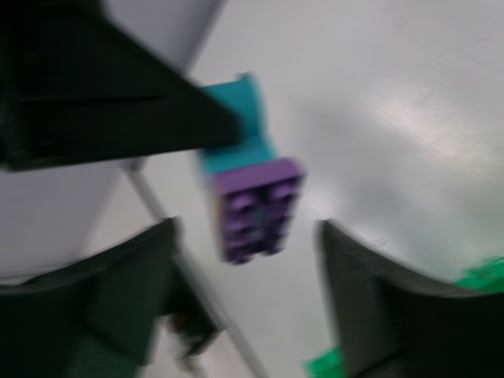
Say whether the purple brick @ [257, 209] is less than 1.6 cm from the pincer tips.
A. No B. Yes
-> A
